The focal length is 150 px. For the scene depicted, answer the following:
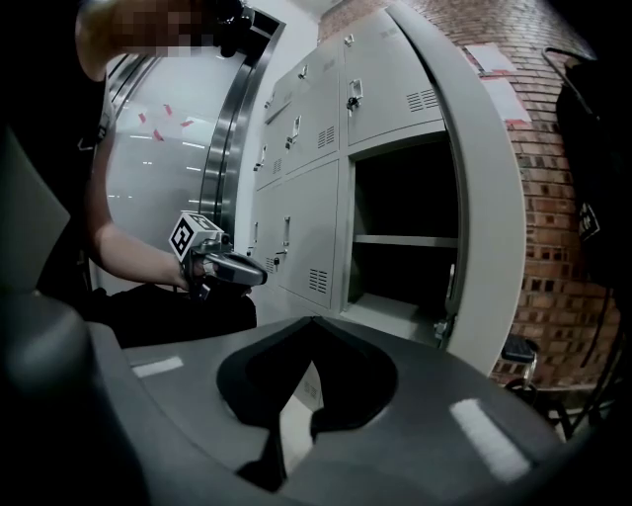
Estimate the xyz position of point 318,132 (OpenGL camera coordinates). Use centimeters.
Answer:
(0.7, 42.0, -45.0)

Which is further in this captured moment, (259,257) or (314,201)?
(259,257)

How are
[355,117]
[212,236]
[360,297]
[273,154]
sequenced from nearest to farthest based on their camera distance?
1. [212,236]
2. [355,117]
3. [360,297]
4. [273,154]

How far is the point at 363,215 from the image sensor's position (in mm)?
431

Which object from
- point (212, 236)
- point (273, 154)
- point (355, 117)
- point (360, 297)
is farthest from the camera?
point (273, 154)

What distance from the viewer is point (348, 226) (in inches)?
14.89

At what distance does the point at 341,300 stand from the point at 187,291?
1.178ft

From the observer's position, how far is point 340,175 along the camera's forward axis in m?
0.389

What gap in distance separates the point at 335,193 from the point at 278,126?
623mm

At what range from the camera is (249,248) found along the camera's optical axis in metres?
0.787

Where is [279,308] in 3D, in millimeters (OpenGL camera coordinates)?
(-150, -238, -581)

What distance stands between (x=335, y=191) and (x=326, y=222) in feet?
0.306

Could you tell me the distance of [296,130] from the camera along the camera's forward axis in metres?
0.539

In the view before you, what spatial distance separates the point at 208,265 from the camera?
225 mm

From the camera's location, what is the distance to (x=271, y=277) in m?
0.630

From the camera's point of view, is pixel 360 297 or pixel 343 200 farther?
pixel 360 297

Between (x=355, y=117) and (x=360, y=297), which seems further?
(x=360, y=297)

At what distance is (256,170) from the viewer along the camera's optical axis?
77.1 centimetres

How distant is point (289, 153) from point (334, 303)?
607 millimetres

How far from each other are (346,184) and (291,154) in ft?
1.105

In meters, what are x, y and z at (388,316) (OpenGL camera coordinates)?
(0.202, -0.185, -0.376)

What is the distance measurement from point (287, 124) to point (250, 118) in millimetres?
410

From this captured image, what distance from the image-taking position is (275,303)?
0.608m
